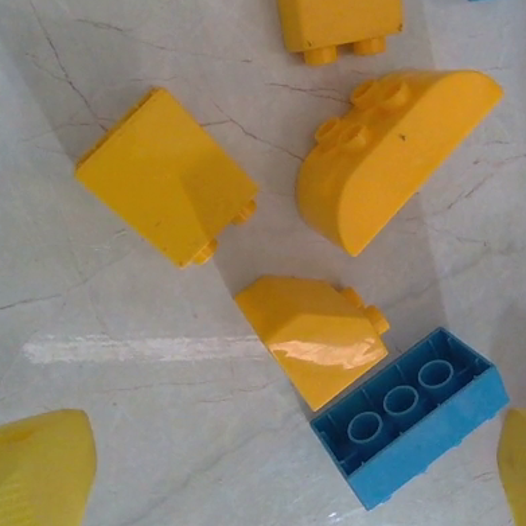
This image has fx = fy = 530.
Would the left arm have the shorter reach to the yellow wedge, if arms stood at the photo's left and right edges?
yes
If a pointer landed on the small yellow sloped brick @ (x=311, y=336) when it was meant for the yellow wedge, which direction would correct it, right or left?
left
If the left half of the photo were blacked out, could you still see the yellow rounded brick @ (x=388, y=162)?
yes
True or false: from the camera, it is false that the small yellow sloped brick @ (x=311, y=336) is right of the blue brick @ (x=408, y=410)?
true
